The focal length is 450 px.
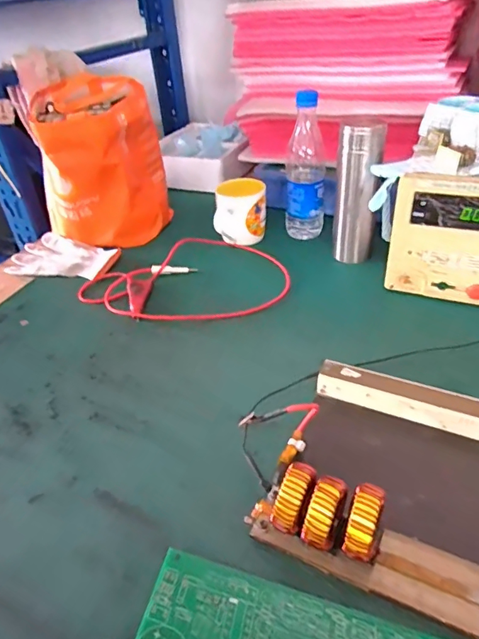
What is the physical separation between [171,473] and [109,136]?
0.493 m

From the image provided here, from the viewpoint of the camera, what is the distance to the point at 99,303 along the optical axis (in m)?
0.658

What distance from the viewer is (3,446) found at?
471 millimetres

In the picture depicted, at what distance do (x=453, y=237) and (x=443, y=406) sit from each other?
0.228 metres

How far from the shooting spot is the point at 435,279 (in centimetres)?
60.1

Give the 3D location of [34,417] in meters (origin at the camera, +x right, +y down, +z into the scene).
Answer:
(-0.224, 0.107, 0.497)

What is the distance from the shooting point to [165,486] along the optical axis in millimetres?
432

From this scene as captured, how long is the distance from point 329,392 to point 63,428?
286mm

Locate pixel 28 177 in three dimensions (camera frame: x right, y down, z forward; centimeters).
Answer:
(-39.9, -26.9, 84.3)

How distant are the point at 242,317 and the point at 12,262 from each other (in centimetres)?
42.3

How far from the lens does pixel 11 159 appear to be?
0.796 metres

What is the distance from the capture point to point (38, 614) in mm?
347

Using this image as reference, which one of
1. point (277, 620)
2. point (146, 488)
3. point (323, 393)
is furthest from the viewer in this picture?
point (323, 393)

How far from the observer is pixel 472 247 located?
1.838 ft

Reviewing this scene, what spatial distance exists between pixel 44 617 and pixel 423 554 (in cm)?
29.1

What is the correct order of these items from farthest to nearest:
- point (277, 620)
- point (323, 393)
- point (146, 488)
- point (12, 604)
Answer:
point (323, 393), point (146, 488), point (12, 604), point (277, 620)

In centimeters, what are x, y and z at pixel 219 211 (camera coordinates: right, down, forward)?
(-3.2, -17.1, 71.0)

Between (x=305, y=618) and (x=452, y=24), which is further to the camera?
(x=452, y=24)

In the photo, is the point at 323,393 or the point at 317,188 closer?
the point at 323,393

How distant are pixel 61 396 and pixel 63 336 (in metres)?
0.112

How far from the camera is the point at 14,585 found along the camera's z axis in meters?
0.362

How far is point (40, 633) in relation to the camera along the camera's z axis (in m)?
0.337

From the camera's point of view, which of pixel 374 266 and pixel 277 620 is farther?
pixel 374 266
